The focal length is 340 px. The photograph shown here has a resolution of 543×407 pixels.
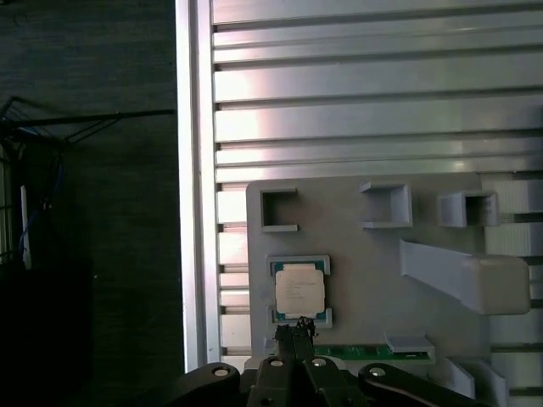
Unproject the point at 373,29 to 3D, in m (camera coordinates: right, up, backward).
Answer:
(0.100, 0.173, -0.322)

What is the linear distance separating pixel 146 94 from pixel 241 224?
107.6 cm

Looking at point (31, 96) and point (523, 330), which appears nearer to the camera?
point (523, 330)

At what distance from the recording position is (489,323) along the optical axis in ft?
1.004

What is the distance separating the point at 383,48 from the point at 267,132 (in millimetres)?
138

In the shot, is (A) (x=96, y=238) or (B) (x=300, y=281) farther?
(A) (x=96, y=238)

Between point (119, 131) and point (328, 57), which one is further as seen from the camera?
point (119, 131)

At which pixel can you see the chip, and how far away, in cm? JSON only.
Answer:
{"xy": [299, 289], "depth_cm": 29.8}

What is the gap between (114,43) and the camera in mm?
1239

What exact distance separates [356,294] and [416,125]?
0.555 ft

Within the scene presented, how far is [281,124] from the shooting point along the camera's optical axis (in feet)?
1.071

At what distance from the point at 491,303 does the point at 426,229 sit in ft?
0.478

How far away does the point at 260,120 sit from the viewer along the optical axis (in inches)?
12.91

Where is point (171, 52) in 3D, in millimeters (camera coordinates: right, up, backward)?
(-359, 566, -1217)

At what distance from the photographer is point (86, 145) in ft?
4.011

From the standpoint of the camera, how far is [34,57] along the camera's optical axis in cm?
127.3

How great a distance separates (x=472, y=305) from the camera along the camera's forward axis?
0.174 meters

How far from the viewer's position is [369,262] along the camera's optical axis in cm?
31.0
